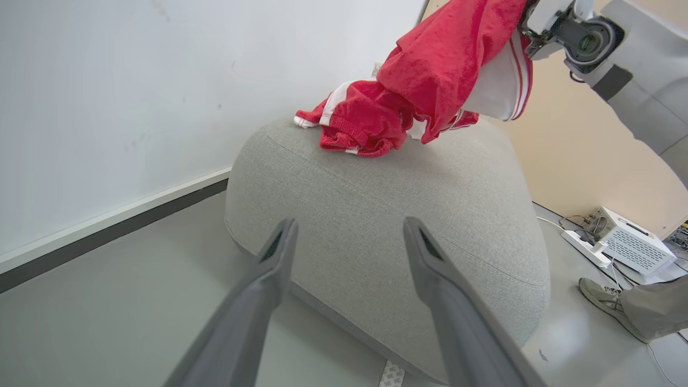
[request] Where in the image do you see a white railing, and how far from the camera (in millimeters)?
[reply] No white railing visible
[request] Need depth of the grey seat near x=387, y=214 from the camera.
[reply] 376 mm
[request] Depth-wise, the white box or point x=184, y=66: which comes first?
[reply] Point x=184, y=66
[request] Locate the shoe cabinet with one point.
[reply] Can't see any shoe cabinet
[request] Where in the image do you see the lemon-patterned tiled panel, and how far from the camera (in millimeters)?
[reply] No lemon-patterned tiled panel in this image
[request] Not the pixel distance, the real one: how far is point x=330, y=114 from point x=416, y=146?
[reply] 181 mm
